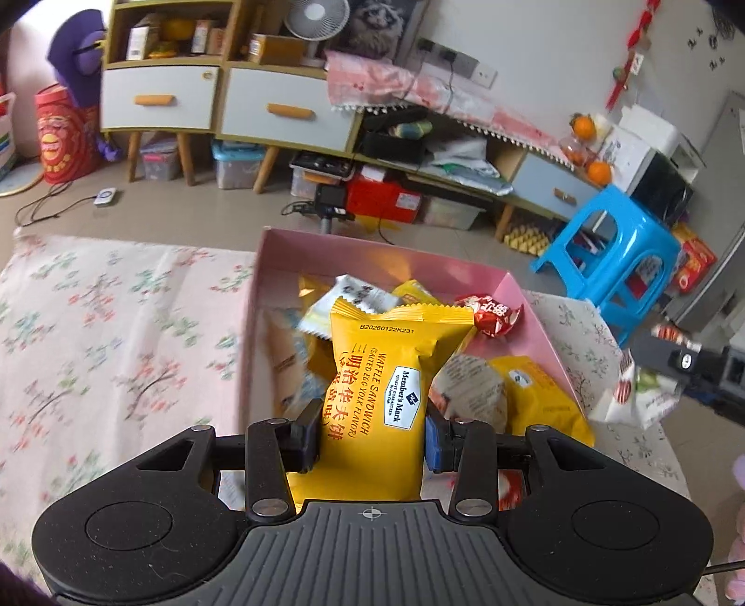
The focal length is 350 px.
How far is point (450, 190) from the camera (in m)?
1.053
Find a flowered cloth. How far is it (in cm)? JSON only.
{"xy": [103, 336], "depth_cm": 20.6}
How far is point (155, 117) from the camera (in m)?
0.692
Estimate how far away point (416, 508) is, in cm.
6.0
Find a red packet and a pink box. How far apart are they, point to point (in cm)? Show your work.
Red packet: at (494, 317), depth ≈ 30.5 cm
Pink box: at (270, 280), depth ≈ 28.2 cm
Offset in the image plane ≈ 19.9 cm
Depth offset = 30.5 − 28.2 = 2.3 cm
Straight-line distance = √(offset in the image plane² + depth offset²) = √(19.9² + 2.3²) = 20.0 cm
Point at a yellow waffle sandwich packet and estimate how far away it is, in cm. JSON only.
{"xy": [387, 373], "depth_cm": 13.0}
